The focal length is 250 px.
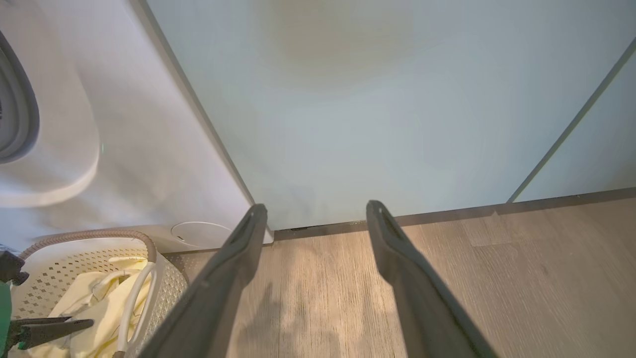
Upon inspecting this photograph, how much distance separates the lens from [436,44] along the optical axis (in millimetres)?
195

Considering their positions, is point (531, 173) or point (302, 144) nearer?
point (302, 144)

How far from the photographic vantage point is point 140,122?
0.757 feet

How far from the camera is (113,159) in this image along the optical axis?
0.266m

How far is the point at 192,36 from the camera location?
0.175 m

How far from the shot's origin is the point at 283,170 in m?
0.304

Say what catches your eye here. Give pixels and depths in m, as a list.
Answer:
- pale green cabinets (373,100): 0.233 m
- washing machine (124,149): 0.257 m

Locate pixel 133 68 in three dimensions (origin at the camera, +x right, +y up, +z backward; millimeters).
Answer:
(-150, 91, -190)

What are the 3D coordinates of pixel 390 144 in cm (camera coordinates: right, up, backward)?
(8.6, 4.2, -28.3)

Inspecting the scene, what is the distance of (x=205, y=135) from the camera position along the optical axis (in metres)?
0.251

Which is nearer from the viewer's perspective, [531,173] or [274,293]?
[531,173]

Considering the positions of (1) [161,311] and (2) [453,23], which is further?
(1) [161,311]

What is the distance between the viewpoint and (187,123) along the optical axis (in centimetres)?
23.7

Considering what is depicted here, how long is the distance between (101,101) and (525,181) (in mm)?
552

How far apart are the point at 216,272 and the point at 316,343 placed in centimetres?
40.4

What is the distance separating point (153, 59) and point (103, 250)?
1.349 ft

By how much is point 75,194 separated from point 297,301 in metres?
0.375

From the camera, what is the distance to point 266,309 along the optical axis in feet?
1.416
